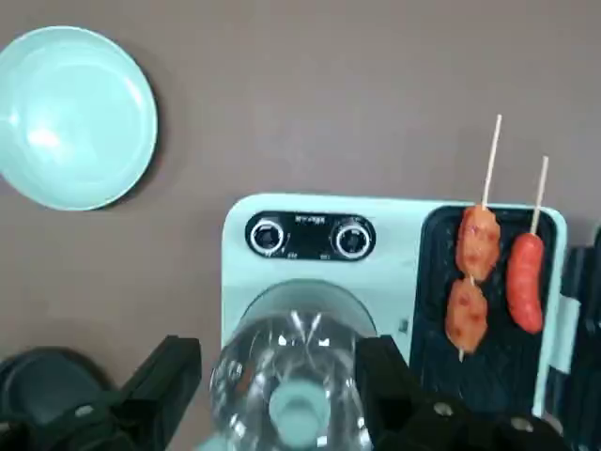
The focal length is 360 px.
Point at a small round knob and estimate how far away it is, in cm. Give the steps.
Position in the image: (268, 232)
Edges: (267, 219), (267, 255)
Apparent size = 255 − 219 = 36 px
True size ≈ 3.6 cm
Distance from the camera = focal length × true size / apparent size = 360 × 3.6 / 36 = 36.0 cm
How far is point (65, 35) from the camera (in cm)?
38.8
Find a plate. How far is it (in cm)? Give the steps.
Position in the image: (78, 107)
Edges: (78, 28), (78, 209)
Apparent size = 209 − 28 = 181 px
True size ≈ 19.5 cm
Distance from the camera = focal length × true size / apparent size = 360 × 19.5 / 181 = 38.8 cm
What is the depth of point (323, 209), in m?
0.368
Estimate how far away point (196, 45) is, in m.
0.404
